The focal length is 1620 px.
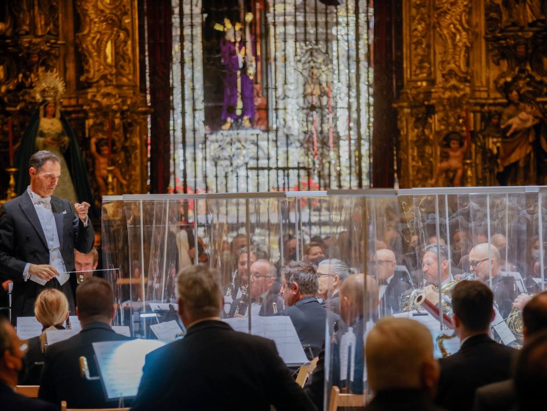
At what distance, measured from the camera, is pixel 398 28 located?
20.9 metres

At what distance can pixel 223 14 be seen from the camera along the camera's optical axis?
2135 cm

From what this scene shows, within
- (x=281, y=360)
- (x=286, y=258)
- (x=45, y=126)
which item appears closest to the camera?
(x=281, y=360)

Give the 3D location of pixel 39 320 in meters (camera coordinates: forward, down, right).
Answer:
(7.99, 0.57, -1.15)

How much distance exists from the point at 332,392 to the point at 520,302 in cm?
261

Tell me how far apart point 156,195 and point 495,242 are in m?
1.82

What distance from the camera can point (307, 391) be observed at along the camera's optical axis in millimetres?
7132

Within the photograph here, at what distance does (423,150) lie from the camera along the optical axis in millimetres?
20023

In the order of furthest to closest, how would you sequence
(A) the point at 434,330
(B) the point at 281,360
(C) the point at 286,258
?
1. (C) the point at 286,258
2. (A) the point at 434,330
3. (B) the point at 281,360

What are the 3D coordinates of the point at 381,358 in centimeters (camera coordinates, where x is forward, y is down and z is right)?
(416, 39, 28)

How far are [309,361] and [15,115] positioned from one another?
12.0 m

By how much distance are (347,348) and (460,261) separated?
7.99ft

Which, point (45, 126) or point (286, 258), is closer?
point (286, 258)

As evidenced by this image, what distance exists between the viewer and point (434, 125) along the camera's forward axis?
19.8 m

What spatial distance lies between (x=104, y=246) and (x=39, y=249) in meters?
0.94

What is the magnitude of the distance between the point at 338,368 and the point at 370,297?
1.51 ft

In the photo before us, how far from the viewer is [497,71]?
2063cm

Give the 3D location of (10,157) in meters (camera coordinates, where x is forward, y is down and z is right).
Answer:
(19.28, -0.57, -3.12)

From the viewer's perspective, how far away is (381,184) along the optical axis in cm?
2100

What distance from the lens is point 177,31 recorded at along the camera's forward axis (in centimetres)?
2140

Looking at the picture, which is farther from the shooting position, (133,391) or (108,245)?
(108,245)

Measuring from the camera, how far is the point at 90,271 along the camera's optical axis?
375 inches
